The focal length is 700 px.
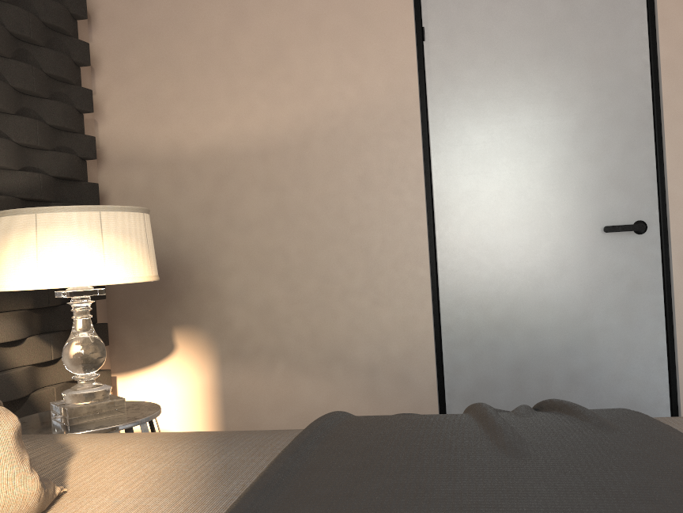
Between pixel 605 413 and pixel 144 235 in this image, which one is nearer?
pixel 605 413

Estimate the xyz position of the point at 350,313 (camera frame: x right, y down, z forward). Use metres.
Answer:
(0.04, 0.25, 3.03)

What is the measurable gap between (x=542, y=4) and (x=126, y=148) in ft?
6.36

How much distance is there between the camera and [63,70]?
289 cm

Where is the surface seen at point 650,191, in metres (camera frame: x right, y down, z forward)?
(1.29, -0.27, 2.80)

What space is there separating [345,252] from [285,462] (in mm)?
2127

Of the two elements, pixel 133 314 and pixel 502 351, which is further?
pixel 133 314

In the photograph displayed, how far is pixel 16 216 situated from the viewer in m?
2.03

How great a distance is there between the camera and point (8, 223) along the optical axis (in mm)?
2042

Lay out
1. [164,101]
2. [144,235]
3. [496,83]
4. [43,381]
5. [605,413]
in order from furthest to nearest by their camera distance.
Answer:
[164,101] → [496,83] → [43,381] → [144,235] → [605,413]

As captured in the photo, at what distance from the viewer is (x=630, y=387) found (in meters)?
2.83

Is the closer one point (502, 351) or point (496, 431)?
point (496, 431)

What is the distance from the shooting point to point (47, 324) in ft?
9.02

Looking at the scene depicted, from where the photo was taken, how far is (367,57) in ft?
9.83

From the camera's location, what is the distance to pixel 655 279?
9.19 feet

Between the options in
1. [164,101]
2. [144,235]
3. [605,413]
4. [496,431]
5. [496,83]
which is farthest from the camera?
[164,101]

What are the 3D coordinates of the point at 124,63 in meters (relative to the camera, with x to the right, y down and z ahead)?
(-0.97, -0.86, 3.23)

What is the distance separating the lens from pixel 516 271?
115 inches

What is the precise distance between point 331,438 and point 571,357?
207 centimetres

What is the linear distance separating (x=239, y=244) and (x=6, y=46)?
114cm

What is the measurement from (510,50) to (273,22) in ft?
3.39

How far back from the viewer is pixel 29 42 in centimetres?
275

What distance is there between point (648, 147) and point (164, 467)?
2454 mm
